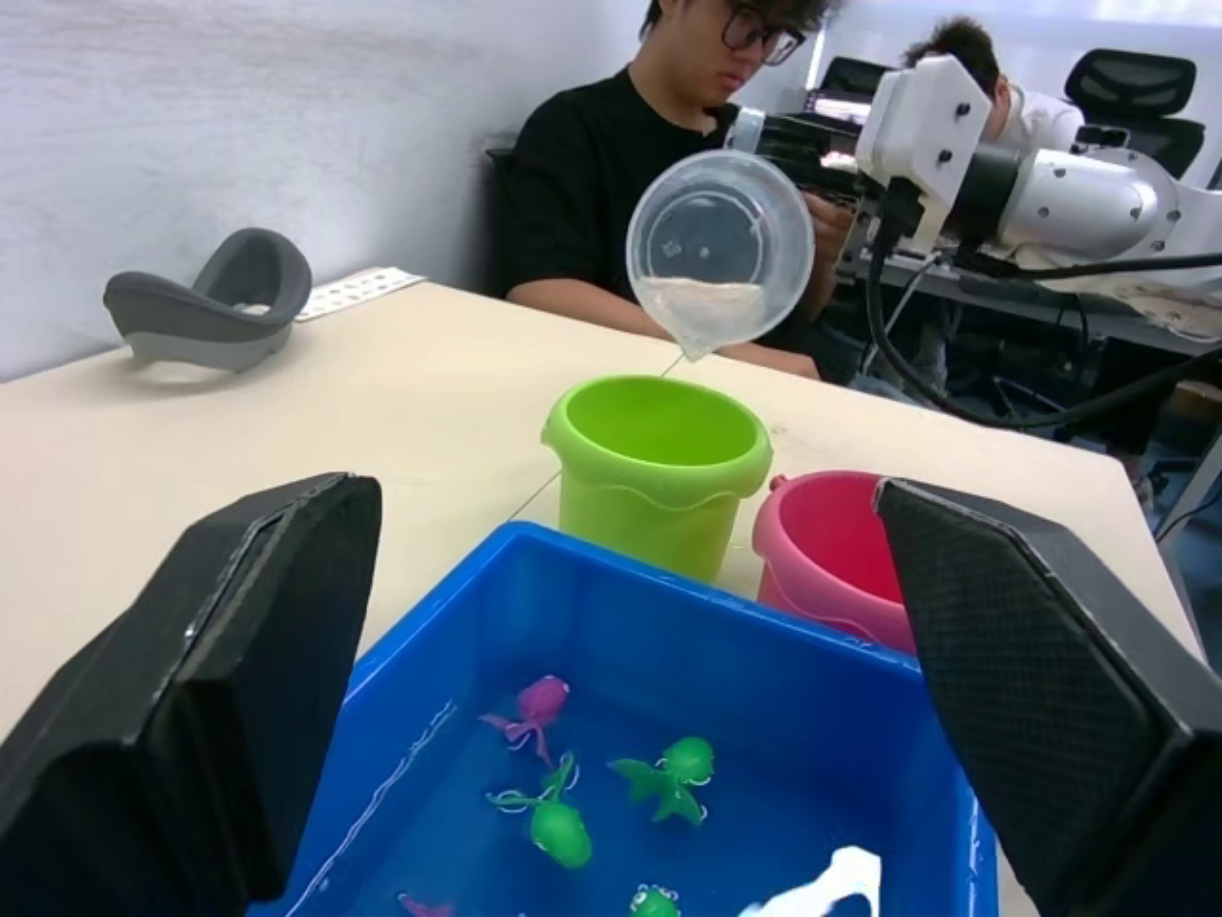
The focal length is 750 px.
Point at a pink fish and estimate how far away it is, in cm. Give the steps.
Location: (541, 702)
Edge pixels: (512, 748), (568, 688)
Size in the image = sqrt((568 - 512)^2 + (748 - 688)^2) = 82 px
Actual size ≈ 3.3 cm
Depth = focal length * actual size / size in the image = 750 * 3.3 / 82 = 30.2 cm
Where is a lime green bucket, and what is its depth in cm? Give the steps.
Location: (655, 507)
Edge pixels: (544, 427), (742, 498)
Size in the image = sqrt((742 - 544)^2 + (498 - 427)^2) = 210 px
Actual size ≈ 10.3 cm
Depth = focal length * actual size / size in the image = 750 * 10.3 / 210 = 36.8 cm
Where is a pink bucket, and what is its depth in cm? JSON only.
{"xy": [821, 591], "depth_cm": 28.2}
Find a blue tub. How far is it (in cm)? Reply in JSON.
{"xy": [422, 774], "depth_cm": 26.9}
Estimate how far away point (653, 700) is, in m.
0.304
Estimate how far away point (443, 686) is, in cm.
27.2
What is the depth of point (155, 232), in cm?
62.5
